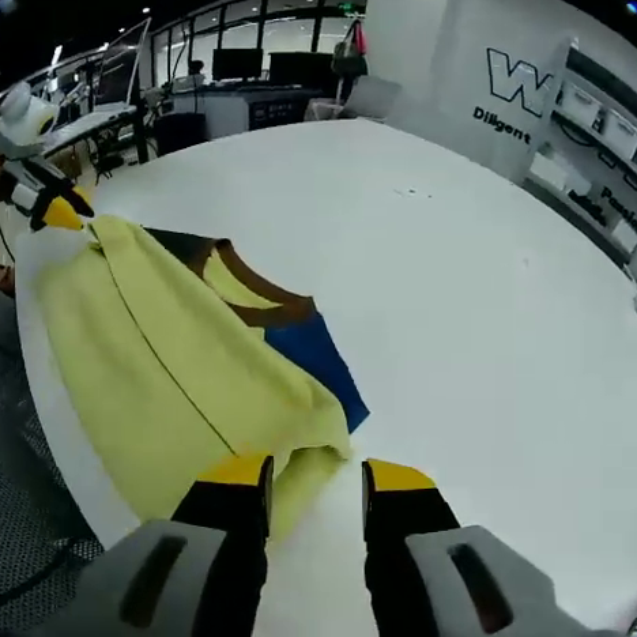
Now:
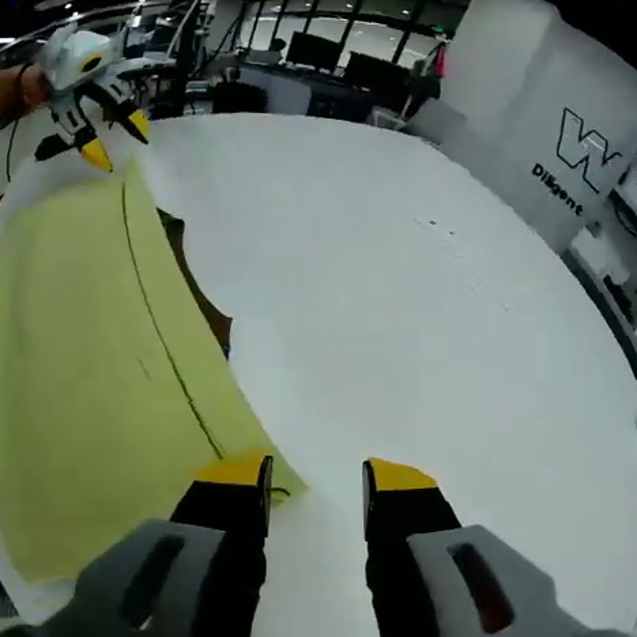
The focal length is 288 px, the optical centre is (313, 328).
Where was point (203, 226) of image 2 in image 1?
[249, 241]
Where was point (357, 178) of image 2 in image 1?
[341, 173]
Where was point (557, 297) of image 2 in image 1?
[531, 223]
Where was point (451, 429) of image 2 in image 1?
[488, 334]
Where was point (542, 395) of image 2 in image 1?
[543, 300]
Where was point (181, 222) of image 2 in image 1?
[231, 241]
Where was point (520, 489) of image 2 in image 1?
[553, 368]
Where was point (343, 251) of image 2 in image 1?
[363, 232]
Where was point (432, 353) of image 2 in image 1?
[454, 287]
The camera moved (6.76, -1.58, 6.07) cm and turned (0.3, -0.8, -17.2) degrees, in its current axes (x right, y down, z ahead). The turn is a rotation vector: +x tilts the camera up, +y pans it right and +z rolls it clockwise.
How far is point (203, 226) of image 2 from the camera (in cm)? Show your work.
Same point in image 1: (249, 241)
Lens distortion: too large to triangulate
Estimated depth ≈ 24.0 cm
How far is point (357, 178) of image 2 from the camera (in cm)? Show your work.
Same point in image 1: (341, 173)
Lens distortion: too large to triangulate
Estimated depth ≈ 39.6 cm
